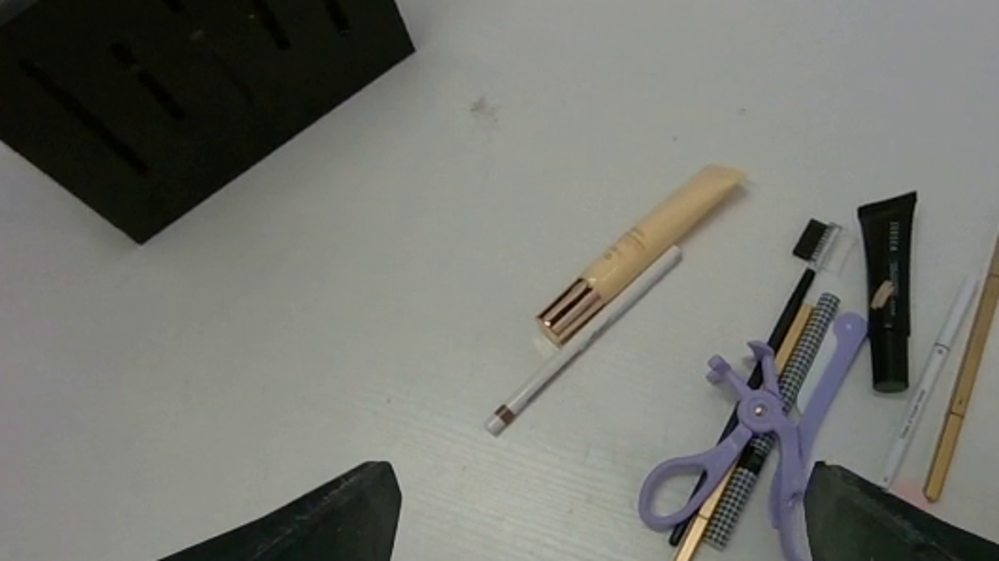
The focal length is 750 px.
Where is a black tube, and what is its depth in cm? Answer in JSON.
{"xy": [886, 223], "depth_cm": 34.8}
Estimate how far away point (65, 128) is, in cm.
32.5
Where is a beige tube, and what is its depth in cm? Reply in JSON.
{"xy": [702, 194], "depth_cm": 36.2}
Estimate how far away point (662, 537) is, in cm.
32.1
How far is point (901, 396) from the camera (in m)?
0.332
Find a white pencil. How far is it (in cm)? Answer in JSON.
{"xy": [671, 256], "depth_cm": 36.0}
